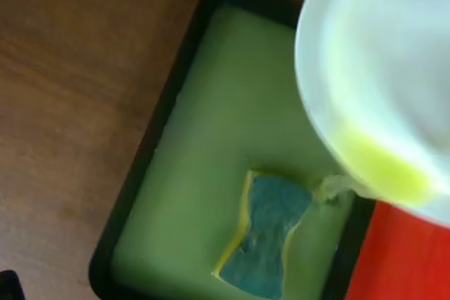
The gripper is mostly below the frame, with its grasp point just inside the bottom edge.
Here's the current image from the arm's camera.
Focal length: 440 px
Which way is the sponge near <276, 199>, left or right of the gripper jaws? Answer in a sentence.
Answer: The lateral correction needed for the sponge near <276, 199> is to the right.
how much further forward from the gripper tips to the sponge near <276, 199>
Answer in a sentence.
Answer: The gripper's remaining advance to be level with the sponge near <276, 199> is 0.232 meters.
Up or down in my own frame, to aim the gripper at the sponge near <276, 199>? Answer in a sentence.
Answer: In gripper coordinates, pointing straight at the sponge near <276, 199> requires the gripper to move down.
